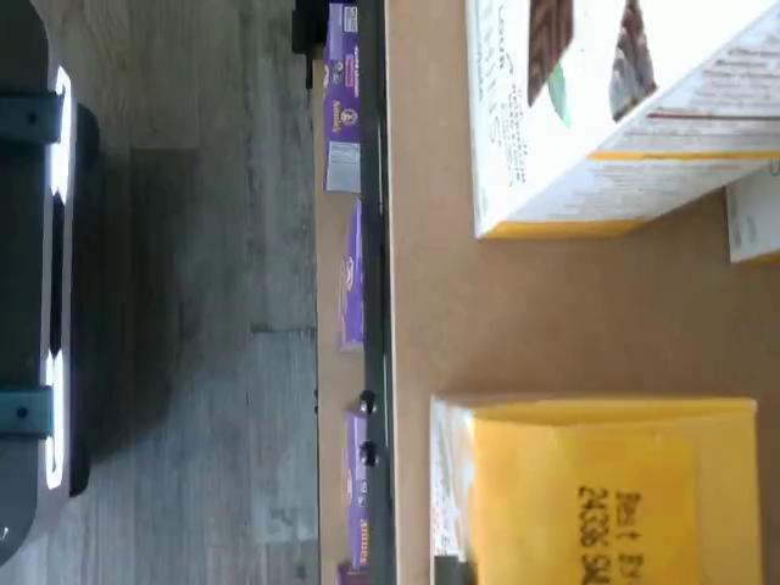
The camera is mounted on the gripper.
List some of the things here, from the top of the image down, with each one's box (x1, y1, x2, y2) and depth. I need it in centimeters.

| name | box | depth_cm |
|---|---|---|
| white cardboard box | [467, 0, 780, 238] | 15.4 |
| purple box | [324, 4, 361, 194] | 72.5 |
| purple box | [338, 200, 364, 351] | 73.6 |
| purple box | [345, 411, 369, 569] | 69.1 |

